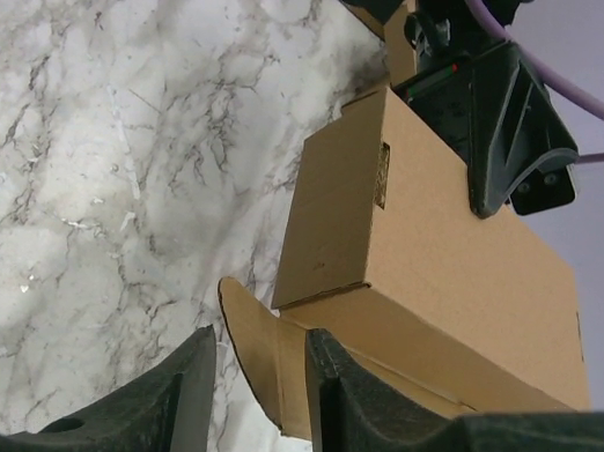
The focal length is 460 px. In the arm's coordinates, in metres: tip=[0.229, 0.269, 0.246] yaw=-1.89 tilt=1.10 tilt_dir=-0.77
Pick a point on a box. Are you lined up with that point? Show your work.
Box: at (453, 303)
Where the gripper would land if lowered straight down: (246, 334)
Gap right in the picture ~ 0.075 m
Gap up in the picture ~ 0.010 m
Picture right, in the arm's axes = (cos(yaw), sin(yaw)) = (cos(-1.89), sin(-1.89)) = (-0.314, -0.949)
Picture up, in the arm's axes = (-sin(yaw), cos(yaw)) = (0.949, -0.314)
Move = gap right * picture right + gap up * picture up = 0.075 * (-0.314, -0.949) + 0.010 * (0.949, -0.314) = (-0.014, -0.074) m
New position = tip + move = (0.229, 0.269) + (-0.014, -0.074) = (0.215, 0.195) m
Distance to move = sqrt((-0.014)**2 + (-0.074)**2) = 0.075 m
Lined up (within 0.02 m)? 0.075 >= 0.02, so no
